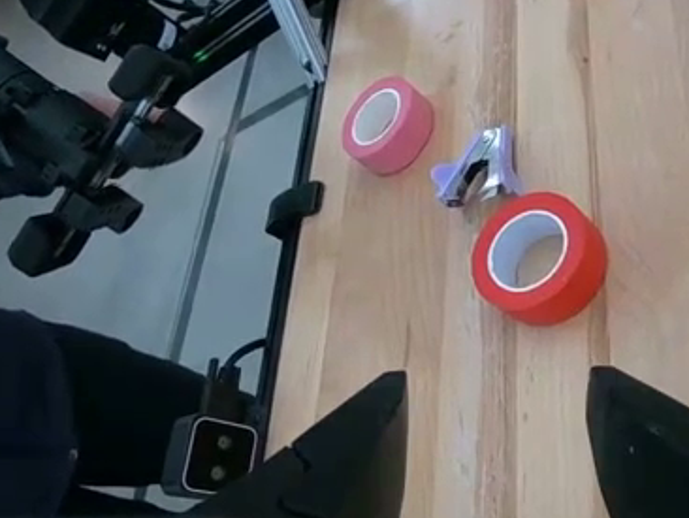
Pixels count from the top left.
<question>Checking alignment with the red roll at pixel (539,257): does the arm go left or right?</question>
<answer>Right</answer>
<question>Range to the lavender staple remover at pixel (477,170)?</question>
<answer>Approx. 34.5 centimetres</answer>
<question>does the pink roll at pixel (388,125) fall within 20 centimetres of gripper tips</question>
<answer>No</answer>
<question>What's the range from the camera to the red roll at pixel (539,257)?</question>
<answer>Approx. 29.9 centimetres</answer>
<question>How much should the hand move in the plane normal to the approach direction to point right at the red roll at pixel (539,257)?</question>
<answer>Right: 3.9 centimetres, down: 3.5 centimetres</answer>
